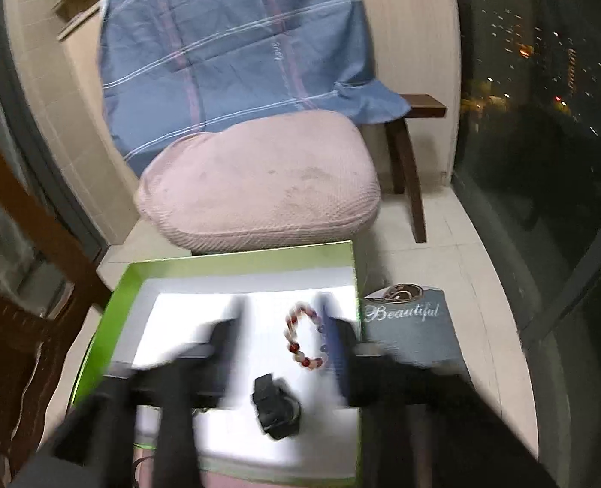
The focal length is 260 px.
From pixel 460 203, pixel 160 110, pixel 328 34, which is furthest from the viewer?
pixel 460 203

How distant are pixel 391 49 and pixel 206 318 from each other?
0.920 meters

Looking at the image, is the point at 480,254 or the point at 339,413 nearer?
the point at 339,413

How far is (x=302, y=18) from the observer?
589 mm

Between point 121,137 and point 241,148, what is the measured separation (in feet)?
1.975

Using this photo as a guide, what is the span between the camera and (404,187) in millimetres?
1000

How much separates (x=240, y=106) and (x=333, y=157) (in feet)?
1.813

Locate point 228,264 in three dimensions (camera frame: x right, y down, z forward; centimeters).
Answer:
(-7.8, 2.3, 27.8)

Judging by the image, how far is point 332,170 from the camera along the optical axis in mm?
332

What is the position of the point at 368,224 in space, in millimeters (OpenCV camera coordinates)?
(81, -23, 307)

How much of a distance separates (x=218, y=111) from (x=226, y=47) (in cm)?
22.4

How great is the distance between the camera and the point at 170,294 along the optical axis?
32.0cm

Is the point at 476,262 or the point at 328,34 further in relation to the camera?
the point at 476,262

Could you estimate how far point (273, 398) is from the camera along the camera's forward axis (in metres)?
0.171

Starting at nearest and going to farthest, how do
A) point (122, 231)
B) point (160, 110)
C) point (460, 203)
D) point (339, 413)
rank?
point (339, 413) < point (160, 110) < point (460, 203) < point (122, 231)

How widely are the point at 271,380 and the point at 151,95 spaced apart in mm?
917

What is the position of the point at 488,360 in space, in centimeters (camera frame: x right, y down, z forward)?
(51.9, 32.2, 53.4)

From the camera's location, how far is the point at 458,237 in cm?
82.1

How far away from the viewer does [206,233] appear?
1.005 ft

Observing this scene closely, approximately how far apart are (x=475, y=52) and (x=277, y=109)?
73.4 centimetres

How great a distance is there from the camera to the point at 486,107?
25.05 inches

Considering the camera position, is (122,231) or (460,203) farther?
(122,231)

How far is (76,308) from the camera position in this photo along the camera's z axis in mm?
239
